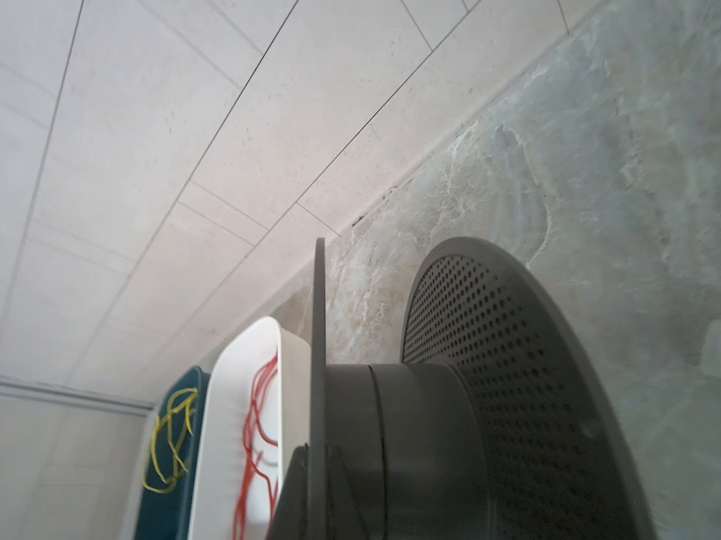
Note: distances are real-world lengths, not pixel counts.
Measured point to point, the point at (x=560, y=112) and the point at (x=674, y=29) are seven centimetres apart.
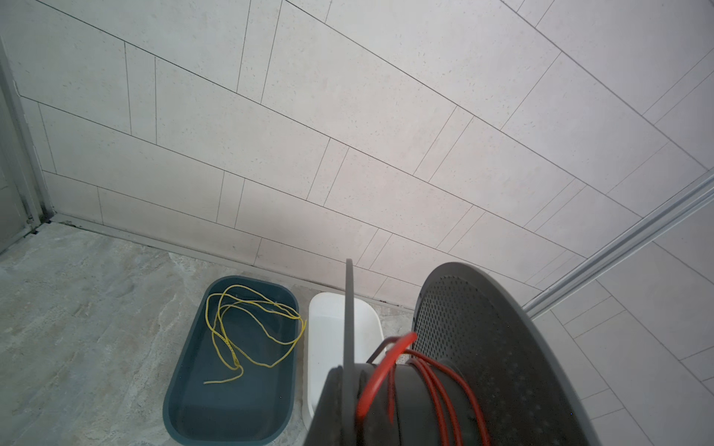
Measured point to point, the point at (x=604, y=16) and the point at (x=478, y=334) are fifty-one centimetres apart.
